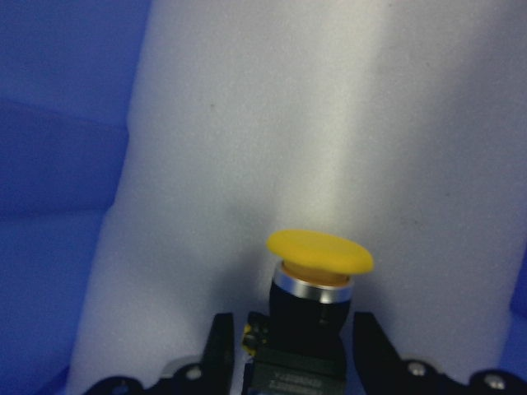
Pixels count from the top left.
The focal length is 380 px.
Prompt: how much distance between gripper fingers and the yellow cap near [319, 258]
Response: About 4.2 cm straight-line.

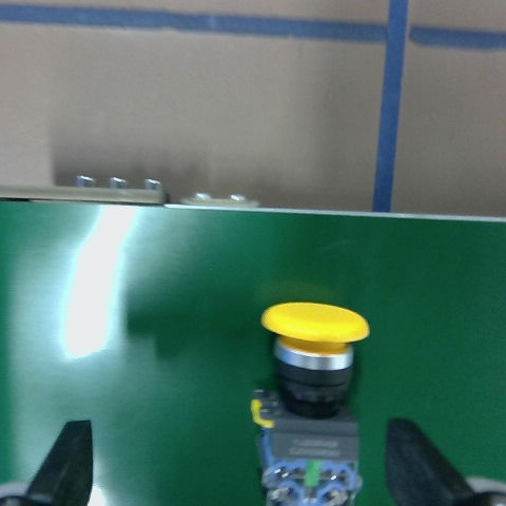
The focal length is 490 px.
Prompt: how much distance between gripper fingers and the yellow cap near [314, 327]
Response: About 6.9 cm straight-line.

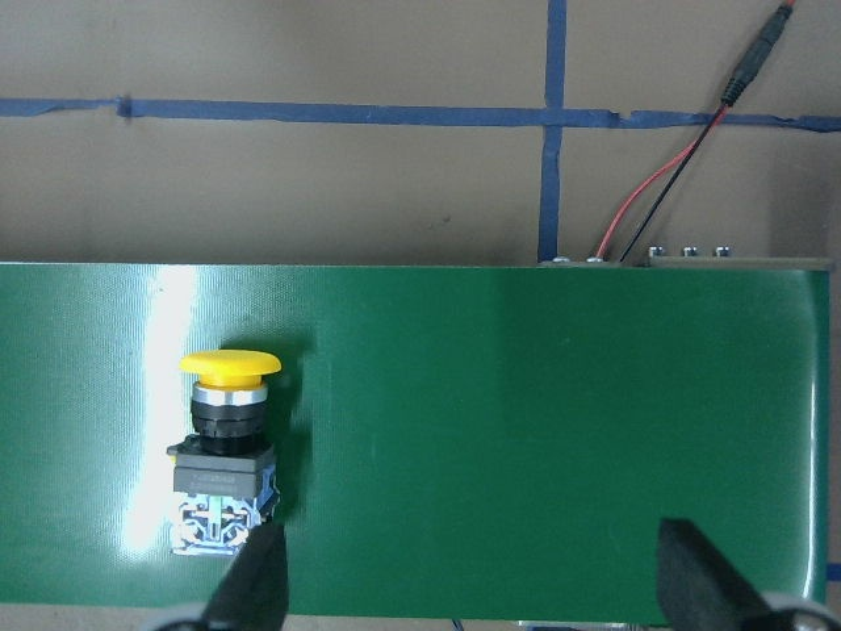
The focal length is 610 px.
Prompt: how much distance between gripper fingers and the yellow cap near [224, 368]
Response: About 13.2 cm straight-line.

